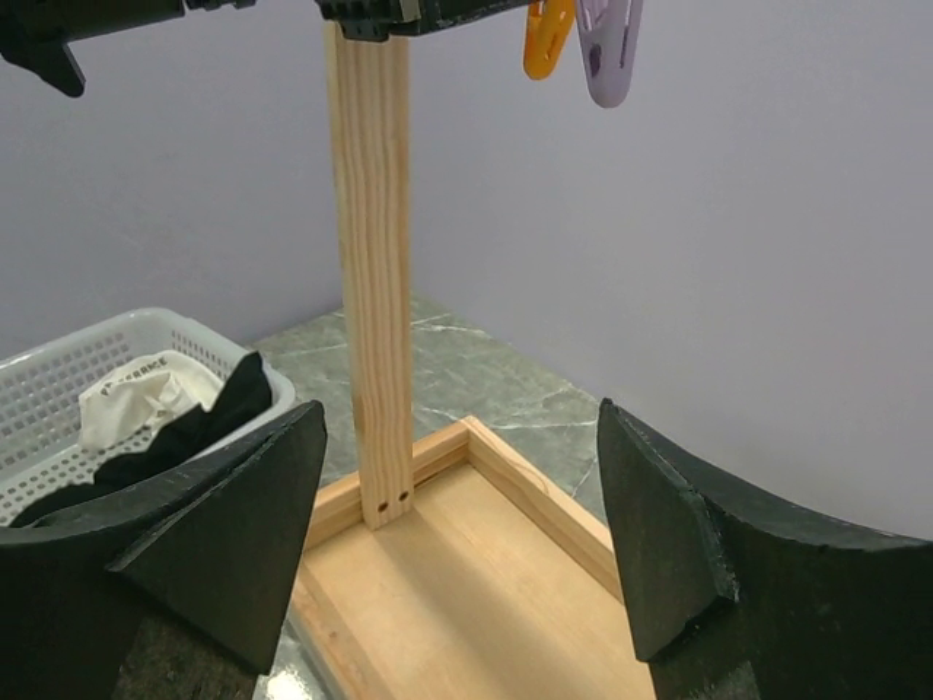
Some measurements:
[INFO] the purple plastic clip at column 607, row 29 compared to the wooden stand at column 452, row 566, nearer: purple plastic clip
